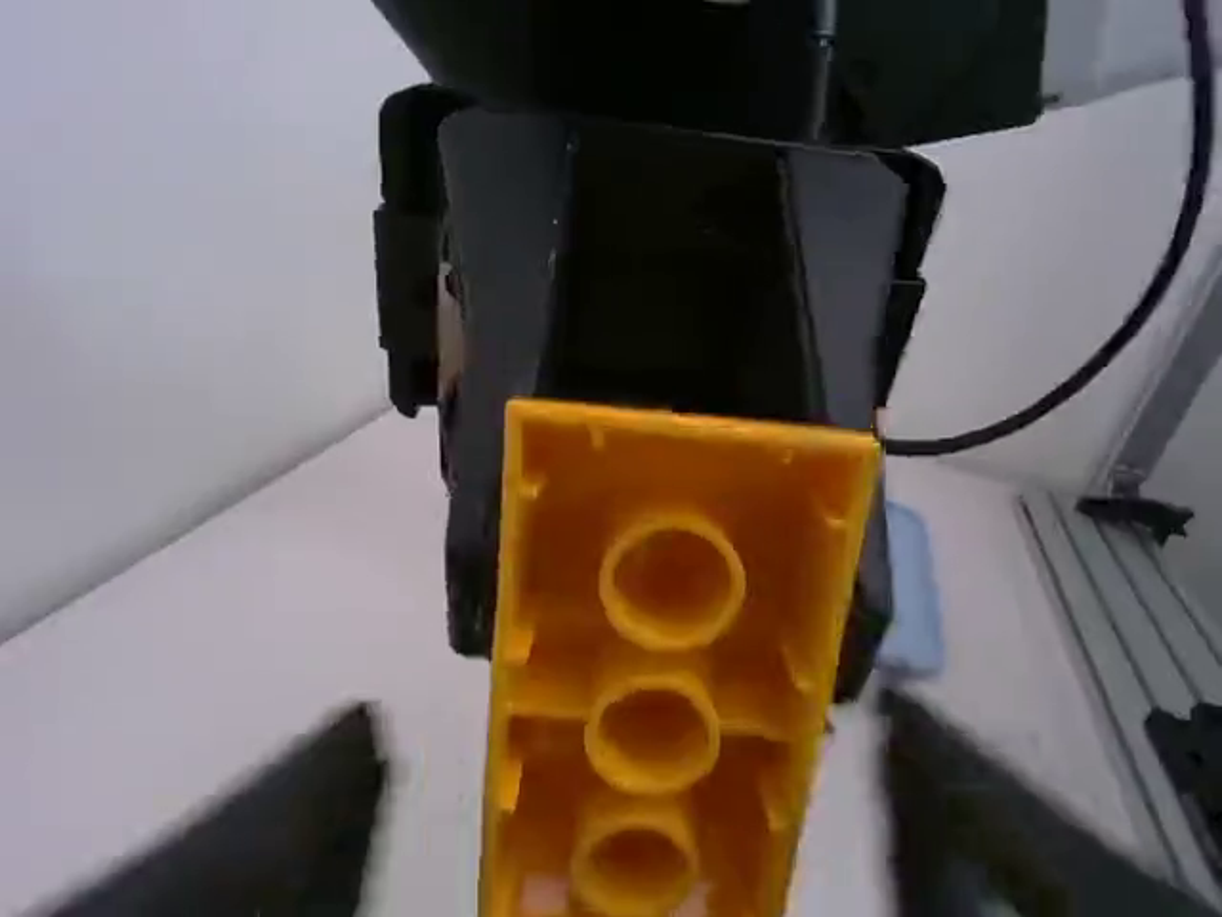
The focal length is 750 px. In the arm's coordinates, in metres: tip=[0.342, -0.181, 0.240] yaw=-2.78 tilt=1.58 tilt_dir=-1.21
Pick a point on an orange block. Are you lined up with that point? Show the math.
Orange block: at (680, 549)
Spot straight below the gripper: below the picture
Offset right in the picture ≈ -0.002 m
Offset up in the picture ≈ -0.015 m (measured parallel to the ground, though from here the point appears above the landing spot)
Picture right, in the arm's axes = (cos(yaw), sin(yaw)) = (cos(-2.78), sin(-2.78)) = (-0.935, -0.354)
Picture up, in the arm's axes = (-sin(yaw), cos(yaw)) = (0.354, -0.935)
Move = offset right * picture right + offset up * picture up = -0.002 * (-0.935, -0.354) + (-0.015) * (0.354, -0.935) = (-0.003, 0.015) m
Goal = tip + move = (0.342, -0.181) + (-0.003, 0.015) = (0.339, -0.166) m
Length of the move = sqrt((-0.003)^2 + 0.015^2) = 0.015 m
Lined up (within 0.02 m)? 0.015 < 0.02, so yes
